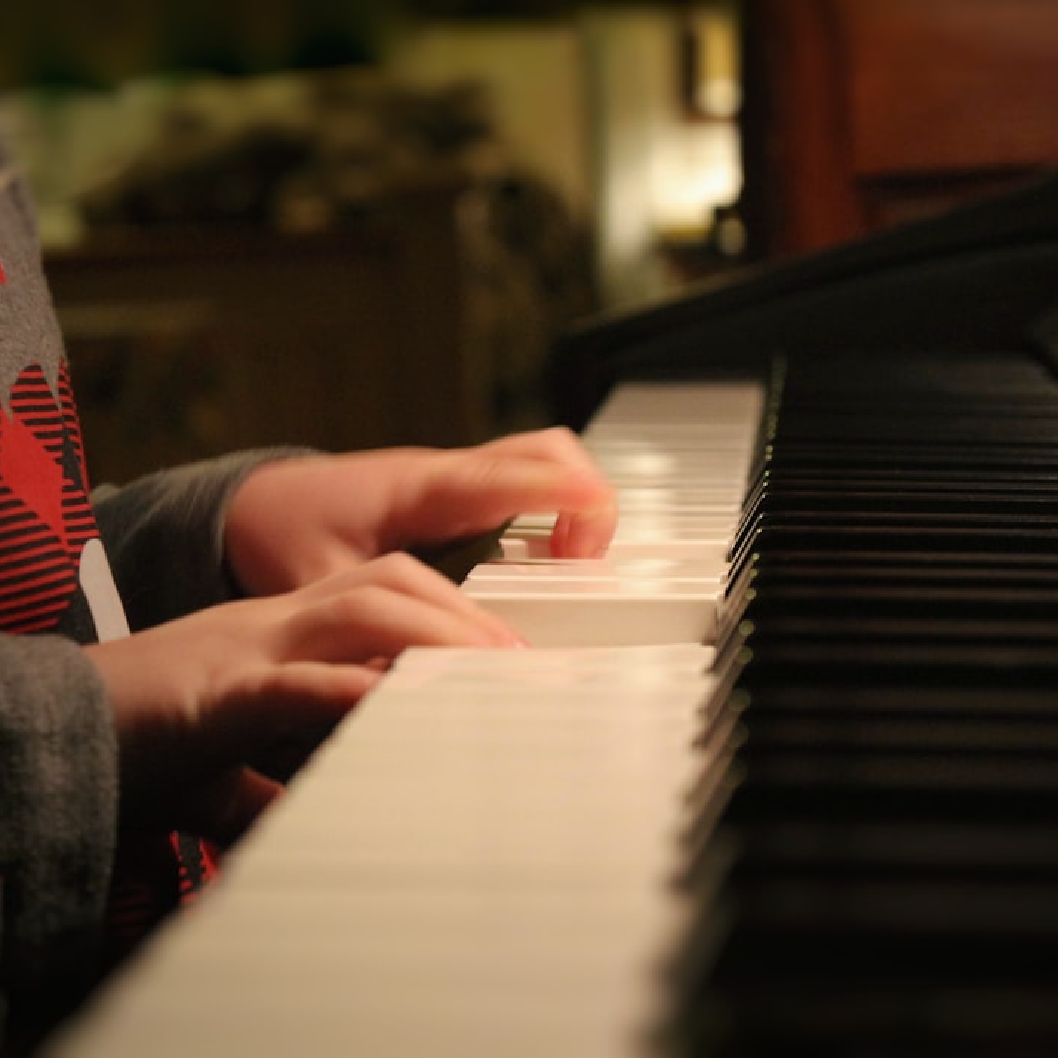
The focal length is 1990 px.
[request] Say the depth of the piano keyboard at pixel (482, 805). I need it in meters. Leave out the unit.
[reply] 0.869
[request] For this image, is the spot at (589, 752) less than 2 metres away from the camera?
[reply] yep
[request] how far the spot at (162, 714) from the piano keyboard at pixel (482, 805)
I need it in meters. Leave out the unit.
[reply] 0.228
